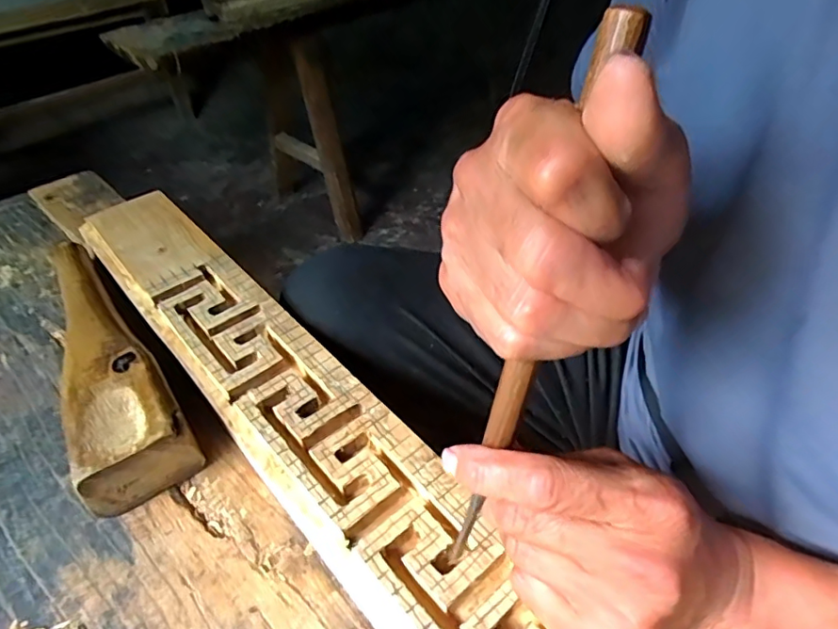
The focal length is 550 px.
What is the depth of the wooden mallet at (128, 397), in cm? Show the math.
Edges: (56, 245), (177, 484)
True size ≈ 19.4 cm
Apparent size = √((177 - 56)² + (484 - 245)²) = 268 px
Depth = focal length × true size / apparent size = 550 × 19.4 / 268 = 39.8 cm
